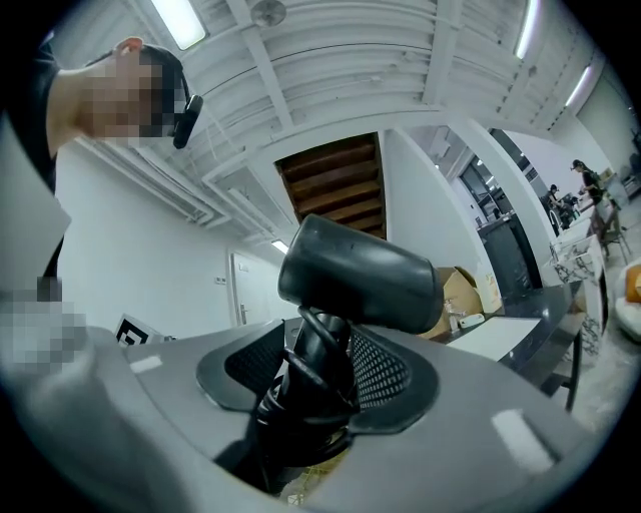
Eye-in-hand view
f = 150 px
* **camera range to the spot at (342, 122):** 48.1in.
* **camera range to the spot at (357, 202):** 84.9in.
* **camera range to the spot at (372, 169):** 70.4in.
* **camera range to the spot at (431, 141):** 83.3in.
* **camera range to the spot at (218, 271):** 81.4in.
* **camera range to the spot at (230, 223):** 95.5in.
